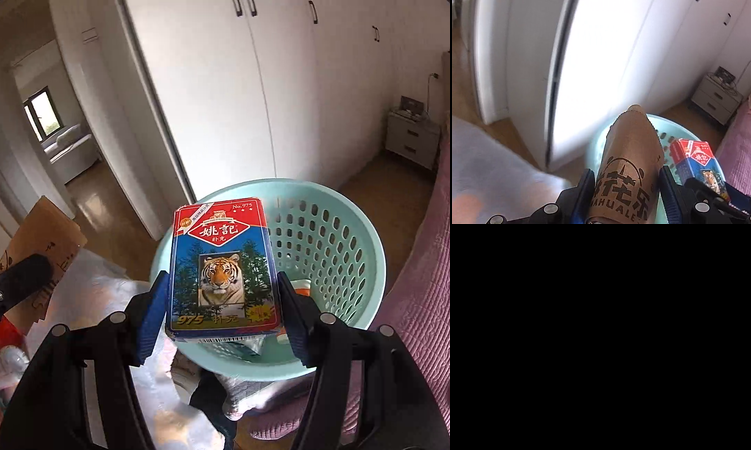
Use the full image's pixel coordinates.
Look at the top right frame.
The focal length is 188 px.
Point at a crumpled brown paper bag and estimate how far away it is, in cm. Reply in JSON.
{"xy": [628, 174], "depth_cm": 9.9}
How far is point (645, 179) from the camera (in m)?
0.104
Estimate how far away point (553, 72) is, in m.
0.563
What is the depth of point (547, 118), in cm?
69.5
